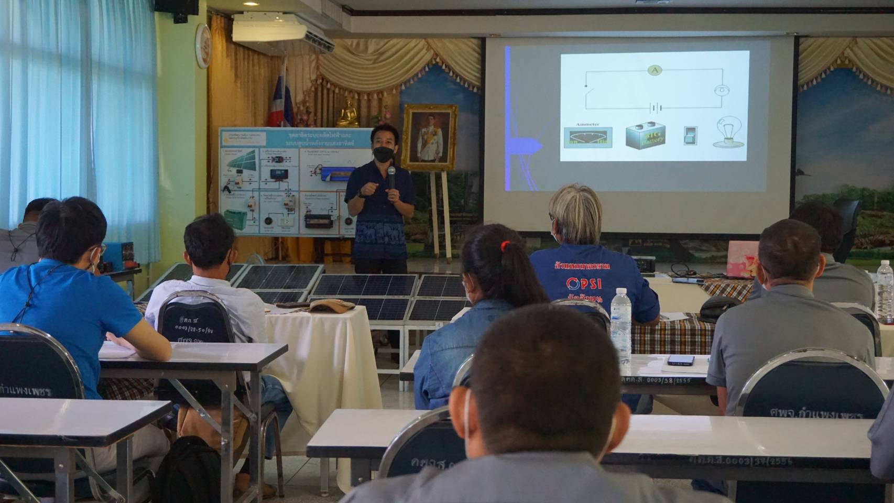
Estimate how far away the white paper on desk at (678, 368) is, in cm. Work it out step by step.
Edge pixels: (657, 357), (708, 358)
Physical span ≈ 16.2 cm
Span in pixels = sqrt((708 - 657)^2 + (358 - 357)^2) = 51 px
Focal length ≈ 810 px
Depth = focal length * physical span / span in pixels = 810 * 16.2 / 51 = 257.3 cm
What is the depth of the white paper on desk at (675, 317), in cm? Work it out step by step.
Edge pixels: (660, 317), (688, 317)
Physical span ≈ 12.3 cm
Span in pixels = 688 - 660 = 28 px
Depth = focal length * physical span / span in pixels = 810 * 12.3 / 28 = 355.8 cm
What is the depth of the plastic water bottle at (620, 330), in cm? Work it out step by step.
Edge pixels: (623, 288), (623, 373)
Physical span ≈ 29.9 cm
Span in pixels = 373 - 288 = 85 px
Depth = focal length * physical span / span in pixels = 810 * 29.9 / 85 = 284.9 cm
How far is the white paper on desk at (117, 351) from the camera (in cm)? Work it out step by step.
Edge pixels: (98, 353), (135, 353)
Physical span ≈ 12.6 cm
Span in pixels = 135 - 98 = 37 px
Depth = focal length * physical span / span in pixels = 810 * 12.6 / 37 = 275.8 cm
